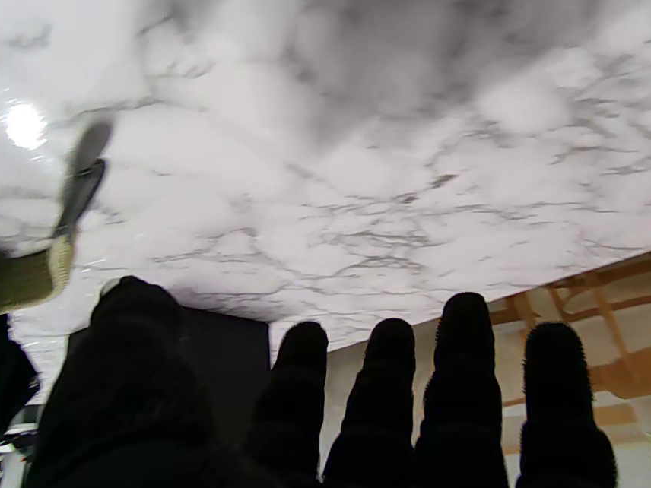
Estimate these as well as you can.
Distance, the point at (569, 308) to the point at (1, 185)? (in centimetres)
60.9 centimetres.

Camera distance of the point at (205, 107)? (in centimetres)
16.7 centimetres.

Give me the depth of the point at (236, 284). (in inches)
13.7 inches.

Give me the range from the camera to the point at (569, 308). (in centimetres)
54.9 centimetres.

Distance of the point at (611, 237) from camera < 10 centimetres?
No.

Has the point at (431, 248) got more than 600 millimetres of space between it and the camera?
No.

